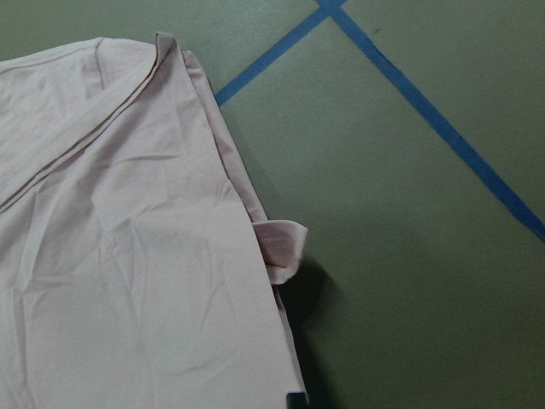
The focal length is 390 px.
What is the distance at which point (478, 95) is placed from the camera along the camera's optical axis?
254mm

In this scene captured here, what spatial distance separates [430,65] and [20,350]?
341 mm

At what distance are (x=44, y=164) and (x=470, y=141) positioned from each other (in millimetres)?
304

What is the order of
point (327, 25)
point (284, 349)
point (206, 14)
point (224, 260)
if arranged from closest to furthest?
point (284, 349) < point (224, 260) < point (327, 25) < point (206, 14)

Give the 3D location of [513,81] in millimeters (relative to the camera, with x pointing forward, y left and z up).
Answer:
(250, -153, 78)

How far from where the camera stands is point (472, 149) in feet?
0.822

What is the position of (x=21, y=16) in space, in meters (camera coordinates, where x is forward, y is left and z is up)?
(0.340, 0.219, 0.162)

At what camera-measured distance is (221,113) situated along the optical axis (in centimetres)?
28.9

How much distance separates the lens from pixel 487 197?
0.805 feet

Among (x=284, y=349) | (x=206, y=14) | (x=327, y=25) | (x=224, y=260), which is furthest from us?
(x=206, y=14)

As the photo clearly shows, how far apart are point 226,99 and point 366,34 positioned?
0.358 feet

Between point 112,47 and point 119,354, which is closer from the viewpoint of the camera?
point 119,354

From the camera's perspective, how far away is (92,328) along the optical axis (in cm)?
26.5

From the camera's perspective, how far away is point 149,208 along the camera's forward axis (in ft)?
0.877

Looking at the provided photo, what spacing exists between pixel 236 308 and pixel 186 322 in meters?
0.036

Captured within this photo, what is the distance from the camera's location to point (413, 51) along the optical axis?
0.266m

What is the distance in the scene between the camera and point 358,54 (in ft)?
0.898

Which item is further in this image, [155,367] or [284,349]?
[155,367]

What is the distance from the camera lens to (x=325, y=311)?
25.7 centimetres

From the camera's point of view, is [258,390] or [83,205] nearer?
[258,390]

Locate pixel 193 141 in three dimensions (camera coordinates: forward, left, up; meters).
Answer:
(0.281, 0.057, 0.044)

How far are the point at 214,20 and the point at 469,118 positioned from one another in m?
0.197

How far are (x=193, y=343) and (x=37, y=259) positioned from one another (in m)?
0.135
